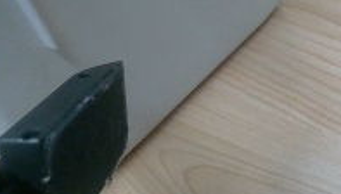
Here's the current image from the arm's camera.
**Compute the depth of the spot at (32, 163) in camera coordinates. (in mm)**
Looks like 67 millimetres.

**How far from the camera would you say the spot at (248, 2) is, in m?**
The depth is 0.18 metres.

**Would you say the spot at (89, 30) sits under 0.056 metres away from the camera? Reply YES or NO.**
NO

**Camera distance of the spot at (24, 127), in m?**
It's about 0.07 metres away.

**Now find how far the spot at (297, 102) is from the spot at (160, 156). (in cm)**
About 6 centimetres, straight-line.

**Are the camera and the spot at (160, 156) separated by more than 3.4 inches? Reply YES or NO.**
YES

